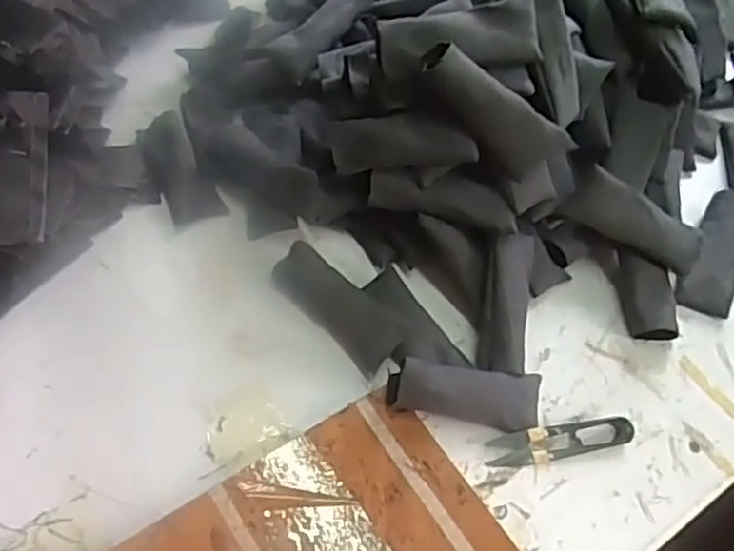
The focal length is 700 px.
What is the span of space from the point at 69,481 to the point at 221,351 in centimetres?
12.6

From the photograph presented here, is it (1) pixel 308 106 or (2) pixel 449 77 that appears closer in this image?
(2) pixel 449 77

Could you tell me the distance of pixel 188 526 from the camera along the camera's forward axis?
1.317 ft

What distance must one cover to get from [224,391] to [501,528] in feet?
0.652

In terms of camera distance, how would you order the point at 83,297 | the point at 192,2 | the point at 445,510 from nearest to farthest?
the point at 445,510 < the point at 83,297 < the point at 192,2

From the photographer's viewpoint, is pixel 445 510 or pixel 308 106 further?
pixel 308 106

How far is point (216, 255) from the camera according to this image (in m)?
0.524

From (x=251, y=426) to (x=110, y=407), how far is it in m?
0.095

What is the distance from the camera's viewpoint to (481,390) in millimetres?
461

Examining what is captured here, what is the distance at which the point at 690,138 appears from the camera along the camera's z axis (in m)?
0.609

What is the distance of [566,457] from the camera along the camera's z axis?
46.6 cm

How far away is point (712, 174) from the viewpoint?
2.068 ft

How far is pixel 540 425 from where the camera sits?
0.474 m

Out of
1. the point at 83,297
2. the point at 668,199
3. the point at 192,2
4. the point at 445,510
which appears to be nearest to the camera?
the point at 445,510

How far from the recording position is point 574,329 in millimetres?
523

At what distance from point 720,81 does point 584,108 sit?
0.238m

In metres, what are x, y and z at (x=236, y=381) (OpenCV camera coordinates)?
(-0.089, 0.072, 0.469)

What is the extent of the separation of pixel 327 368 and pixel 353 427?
0.173 feet

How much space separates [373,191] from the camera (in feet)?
1.635

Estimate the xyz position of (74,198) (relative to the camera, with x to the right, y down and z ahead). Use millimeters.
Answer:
(-211, -55, 499)

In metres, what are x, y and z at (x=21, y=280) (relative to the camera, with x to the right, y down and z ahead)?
(-0.241, 0.003, 0.477)

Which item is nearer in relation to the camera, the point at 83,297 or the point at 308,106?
the point at 83,297

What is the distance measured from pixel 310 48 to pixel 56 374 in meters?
0.323
